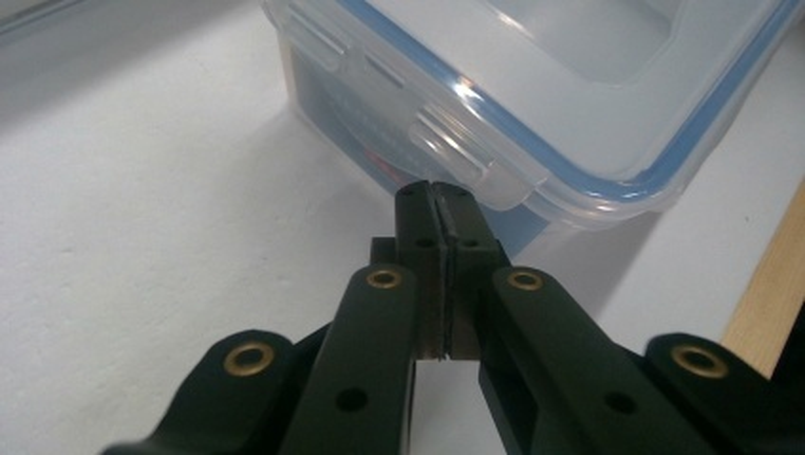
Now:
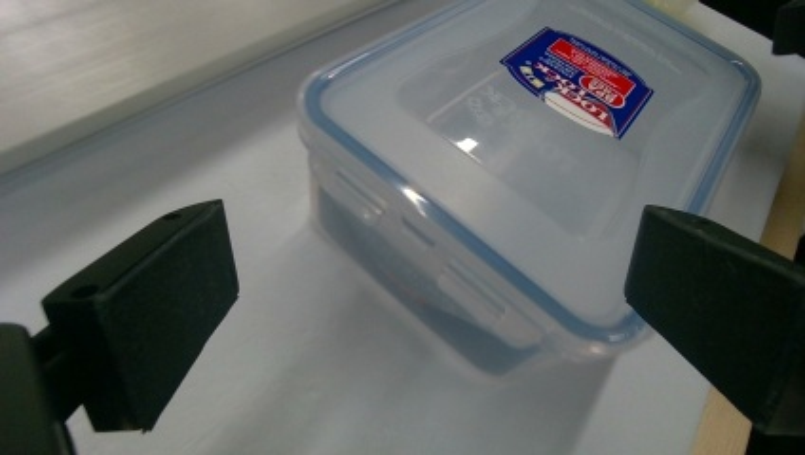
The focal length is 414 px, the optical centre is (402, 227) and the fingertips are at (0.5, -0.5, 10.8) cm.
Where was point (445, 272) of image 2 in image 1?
[416, 120]
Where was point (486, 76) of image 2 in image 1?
out of view
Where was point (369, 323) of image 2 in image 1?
[351, 212]
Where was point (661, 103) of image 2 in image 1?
out of view
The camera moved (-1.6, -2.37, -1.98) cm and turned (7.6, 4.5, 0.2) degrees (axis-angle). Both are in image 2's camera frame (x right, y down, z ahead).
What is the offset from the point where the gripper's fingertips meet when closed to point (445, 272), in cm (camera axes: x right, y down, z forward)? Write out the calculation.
In image 1: (416, 120)
Lens distortion: small
Corrected for the turn = (416, 120) rotated by (-7.6, -4.5, -0.2) degrees = (383, 177)
Disparity in y = 177 − 272 = -95 px
Pixels from centre = 177 − 227 = -50 px
Depth = (focal length × move down − pixels from centre × move ahead) / disparity = (414 × (-2.37) − (-50) × (-1.98)) / (-95) = (-981.18 − 99) / (-95) = -1080.18 / (-95) = 11.4 cm
Right of the camera = (x − centre x) × depth / focal length = (445 − 402) × 11.4 / 414 = 1.2 cm
Down from the camera = (y − centre y) × depth / focal length = (272 − 227) × 11.4 / 414 = 1.2 cm
Offset = (right, down, depth) − fingertips = (1.2, 1.2, 11.4) − (0.5, -0.5, 10.8) = (0.7, 1.7, 0.6) cm
Would closing now pinch that exact spot? maybe
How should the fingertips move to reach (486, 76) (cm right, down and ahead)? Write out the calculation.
In image 1: out of view, so can't triangulate
Depth by eye ≈ 14.9 cm
Right of the camera = (x − centre x) × depth / focal length = (486 − 402) × 14.9 / 414 = 3.0 cm
Down from the camera = (y − centre y) × depth / focal length = (76 − 227) × 14.9 / 414 = -5.4 cm
Offset = (right, down, depth) − fingertips = (3.0, -5.4, 14.9) − (0.5, -0.5, 10.8) = (2.5, -4.9, 4.1) cm
Would closing now pinch that exact spot? no
